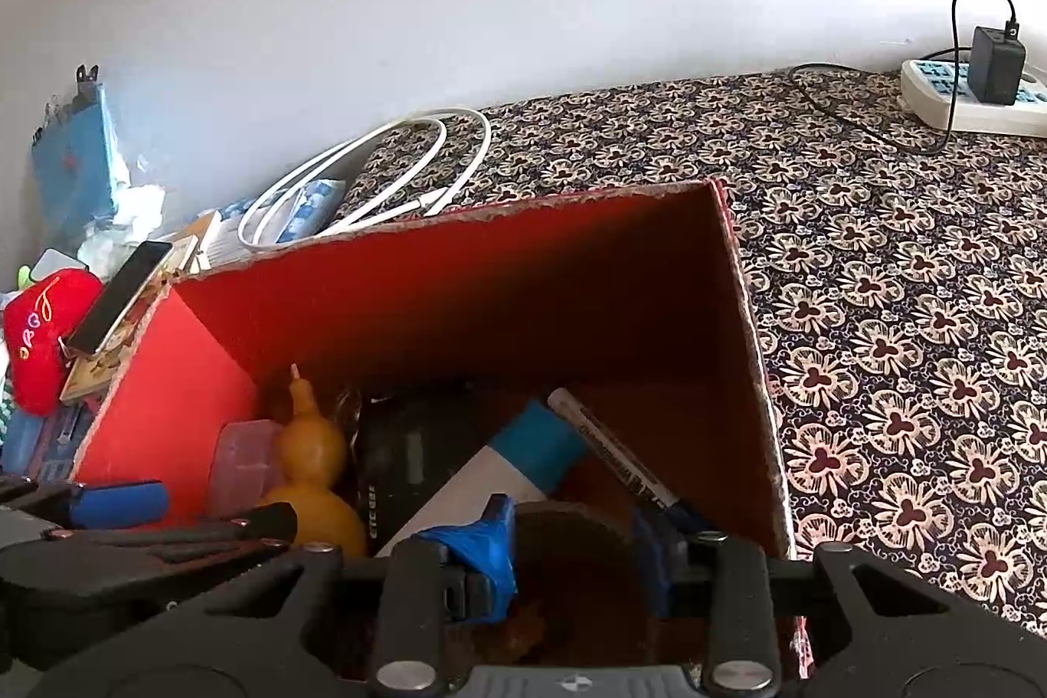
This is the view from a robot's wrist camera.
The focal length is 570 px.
What's the actual width across the blue cap at (539, 445)? (in centimeters) Looks like 3.4 centimeters.
Depth-wise, the white power strip at (1037, 113) or the blue cap at (539, 445): which comes first? The blue cap is closest.
Please report the distance between the lens and the patterned cloth at (977, 321). (in centimeters) 28.6 centimeters, roughly.
Let me check the distance from the blue cap at (539, 445) to the white power strip at (1037, 113). (in centimeters) 52.2 centimeters
